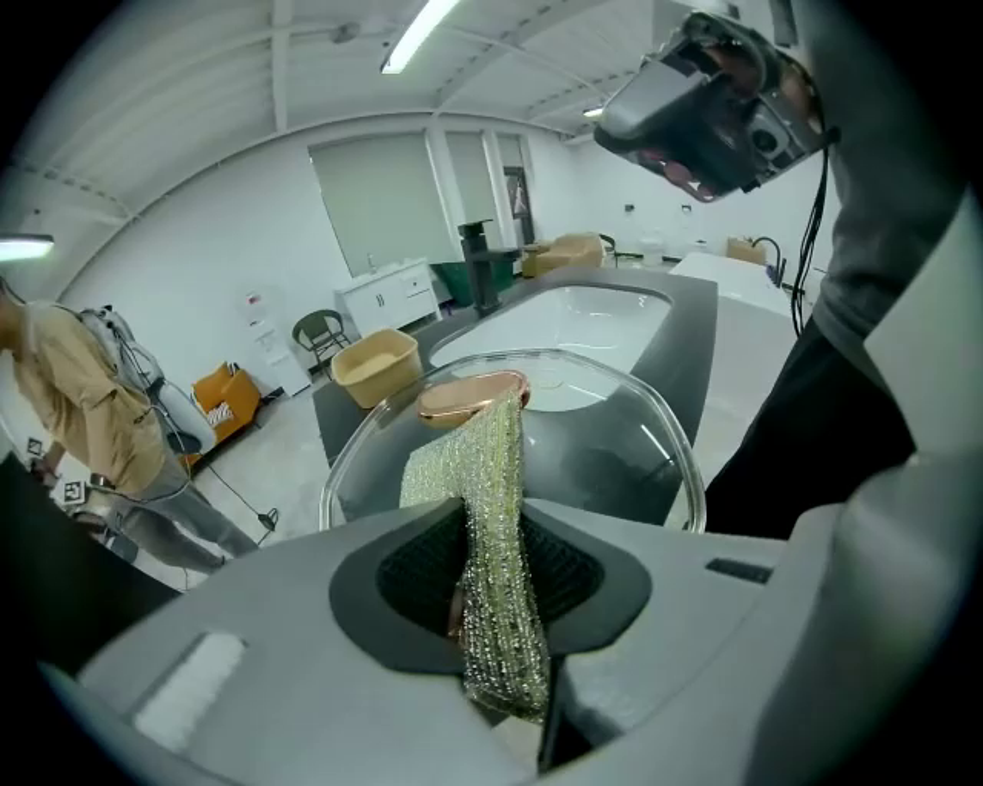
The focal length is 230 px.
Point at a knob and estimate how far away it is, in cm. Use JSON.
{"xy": [473, 395], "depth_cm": 14.0}
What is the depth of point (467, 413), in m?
0.14
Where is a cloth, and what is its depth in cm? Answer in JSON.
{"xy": [495, 524], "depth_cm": 8.2}
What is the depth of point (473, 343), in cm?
43.1
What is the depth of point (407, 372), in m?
0.29
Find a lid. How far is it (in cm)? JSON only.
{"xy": [615, 462], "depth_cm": 16.2}
